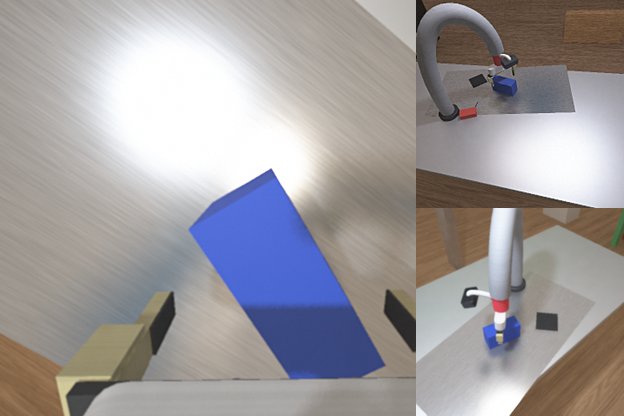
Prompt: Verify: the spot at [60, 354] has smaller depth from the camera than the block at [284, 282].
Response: No.

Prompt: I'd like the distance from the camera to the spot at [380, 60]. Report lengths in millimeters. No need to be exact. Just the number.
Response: 159

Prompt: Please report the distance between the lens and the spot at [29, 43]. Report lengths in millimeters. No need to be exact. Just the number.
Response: 200

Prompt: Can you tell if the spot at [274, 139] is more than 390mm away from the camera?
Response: No.

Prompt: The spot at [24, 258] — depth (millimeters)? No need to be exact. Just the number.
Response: 235

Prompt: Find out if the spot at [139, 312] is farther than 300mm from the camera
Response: No.

